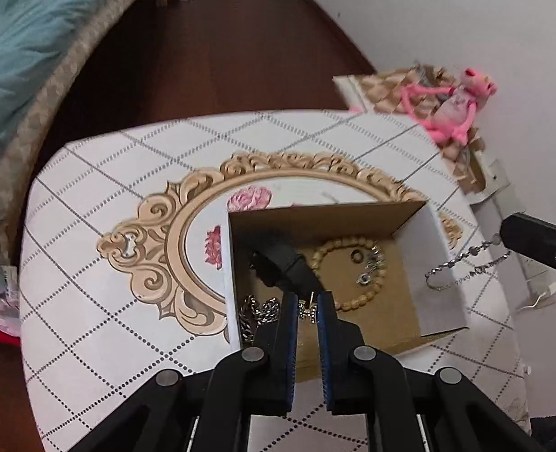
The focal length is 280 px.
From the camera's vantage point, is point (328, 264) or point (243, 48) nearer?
point (328, 264)

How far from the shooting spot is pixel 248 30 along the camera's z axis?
1.31 m

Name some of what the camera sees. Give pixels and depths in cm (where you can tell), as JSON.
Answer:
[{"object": "bench", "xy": [131, 336], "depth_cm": 20.9}, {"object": "silver chain", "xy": [461, 266]}, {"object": "box", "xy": [434, 277], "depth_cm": 21.7}]

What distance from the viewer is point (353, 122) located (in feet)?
1.17

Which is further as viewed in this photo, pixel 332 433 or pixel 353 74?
pixel 353 74

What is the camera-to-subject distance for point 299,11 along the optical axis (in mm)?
1552

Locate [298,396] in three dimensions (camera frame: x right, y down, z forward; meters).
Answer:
(0.014, 0.145, 0.204)

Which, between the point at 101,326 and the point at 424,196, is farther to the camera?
the point at 424,196

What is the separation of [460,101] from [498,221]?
0.37m

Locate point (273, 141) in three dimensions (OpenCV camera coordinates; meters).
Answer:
(-0.007, -0.101, 0.322)

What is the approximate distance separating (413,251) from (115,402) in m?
0.32

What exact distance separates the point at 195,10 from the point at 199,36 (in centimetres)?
49.4

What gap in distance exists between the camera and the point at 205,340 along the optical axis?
218 mm

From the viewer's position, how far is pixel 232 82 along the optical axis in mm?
1055

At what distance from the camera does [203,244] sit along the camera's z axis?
0.26m

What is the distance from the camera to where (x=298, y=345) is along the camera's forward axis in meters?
0.22

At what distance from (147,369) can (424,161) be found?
0.41 meters

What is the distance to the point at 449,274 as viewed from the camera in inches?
7.74
